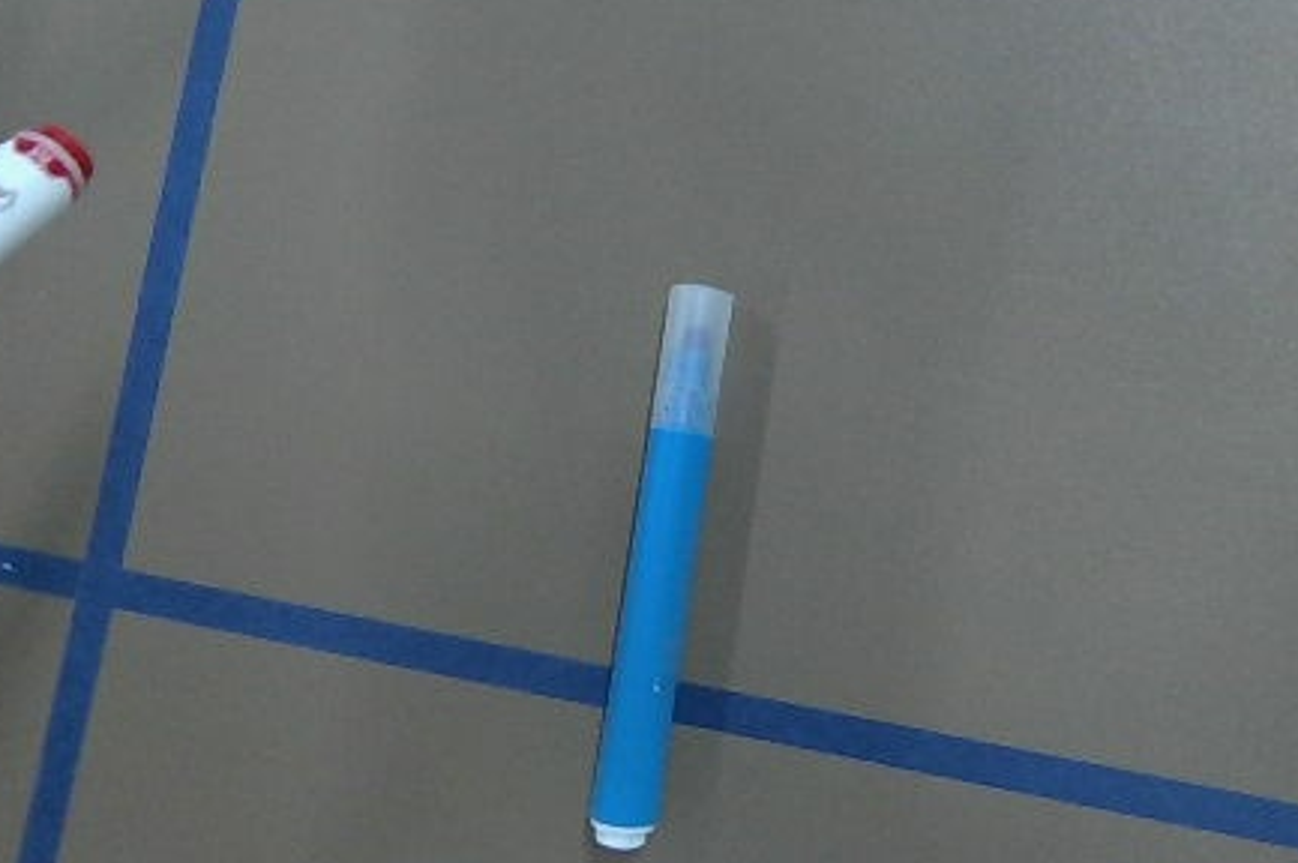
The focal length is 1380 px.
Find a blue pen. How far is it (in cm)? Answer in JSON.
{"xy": [634, 744], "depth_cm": 32.1}
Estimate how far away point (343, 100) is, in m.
0.357
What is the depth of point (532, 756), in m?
0.335
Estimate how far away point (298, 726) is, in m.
0.340
